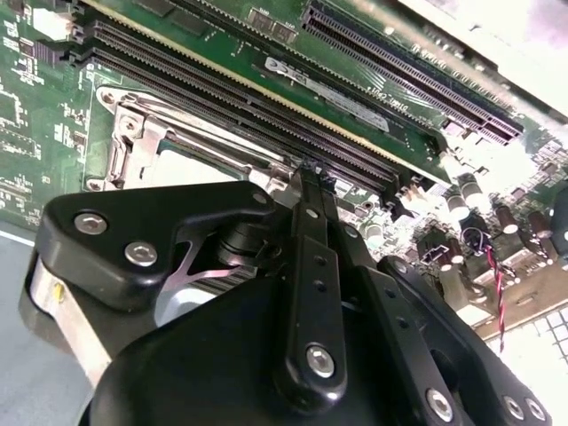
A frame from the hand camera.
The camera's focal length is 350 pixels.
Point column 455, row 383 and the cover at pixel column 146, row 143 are 14.1 centimeters apart.
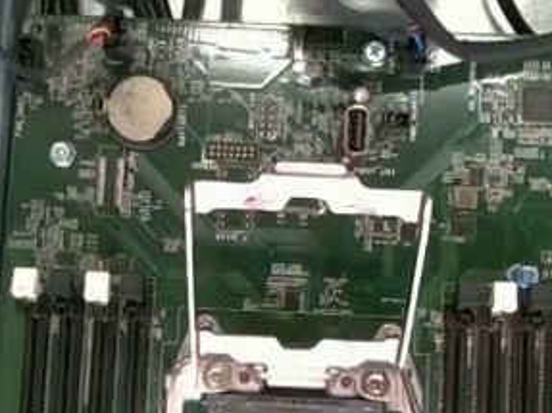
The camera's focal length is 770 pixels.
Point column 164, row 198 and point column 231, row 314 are 4.1 centimeters apart.
